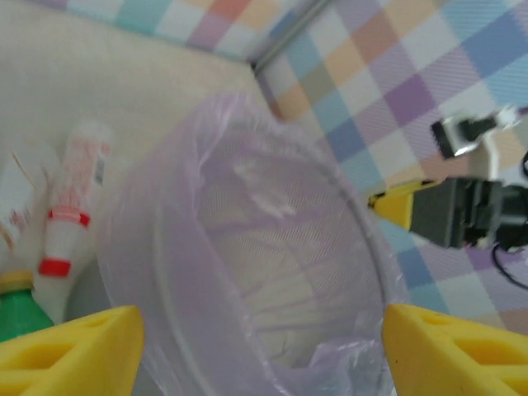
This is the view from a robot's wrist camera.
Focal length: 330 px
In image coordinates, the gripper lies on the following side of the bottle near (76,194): right.
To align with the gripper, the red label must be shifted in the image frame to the right.
